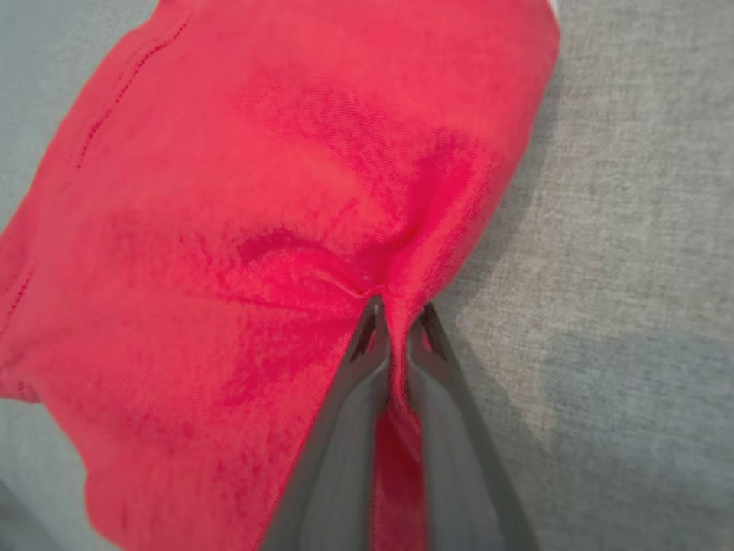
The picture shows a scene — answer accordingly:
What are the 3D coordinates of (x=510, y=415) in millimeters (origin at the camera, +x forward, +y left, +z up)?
(92, -36, -35)

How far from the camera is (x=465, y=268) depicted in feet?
0.34

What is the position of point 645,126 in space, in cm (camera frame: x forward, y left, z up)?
(8.9, -6.9, 3.7)

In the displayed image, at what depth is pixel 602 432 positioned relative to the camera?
8.3cm

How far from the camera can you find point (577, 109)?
96 millimetres

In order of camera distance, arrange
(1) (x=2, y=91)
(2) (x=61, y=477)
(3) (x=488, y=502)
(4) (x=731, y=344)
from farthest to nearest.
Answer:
(1) (x=2, y=91) → (2) (x=61, y=477) → (4) (x=731, y=344) → (3) (x=488, y=502)

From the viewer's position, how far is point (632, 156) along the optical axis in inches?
3.49

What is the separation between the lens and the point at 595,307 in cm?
8.7

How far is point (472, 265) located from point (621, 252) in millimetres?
36

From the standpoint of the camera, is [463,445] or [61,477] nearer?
[463,445]

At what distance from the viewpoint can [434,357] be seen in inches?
3.20

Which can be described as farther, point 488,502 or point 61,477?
point 61,477

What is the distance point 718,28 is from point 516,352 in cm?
9.5

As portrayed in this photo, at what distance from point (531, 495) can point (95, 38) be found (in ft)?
1.05

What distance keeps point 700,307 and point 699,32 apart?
7.0cm

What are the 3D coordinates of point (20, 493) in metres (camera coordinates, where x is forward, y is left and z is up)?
(0.201, 0.187, -0.118)

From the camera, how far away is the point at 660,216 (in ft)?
0.28

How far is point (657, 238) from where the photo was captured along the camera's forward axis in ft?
0.27

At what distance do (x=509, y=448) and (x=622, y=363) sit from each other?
3.3cm

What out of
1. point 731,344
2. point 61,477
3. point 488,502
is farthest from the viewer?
point 61,477

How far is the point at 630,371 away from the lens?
0.269 ft

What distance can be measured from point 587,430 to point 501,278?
41 millimetres
